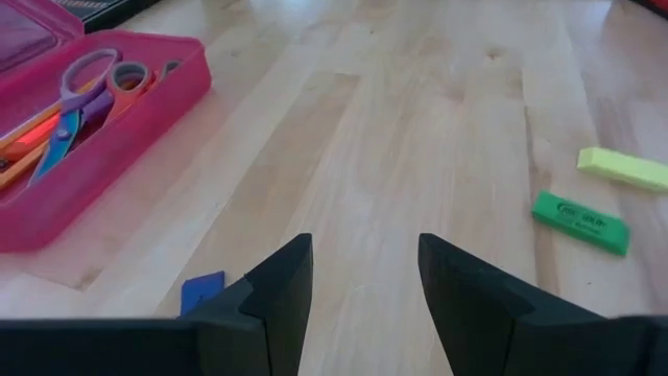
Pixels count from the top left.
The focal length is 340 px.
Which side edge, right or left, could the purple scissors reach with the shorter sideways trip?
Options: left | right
left
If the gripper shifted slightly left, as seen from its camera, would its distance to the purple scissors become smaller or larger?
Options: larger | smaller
smaller
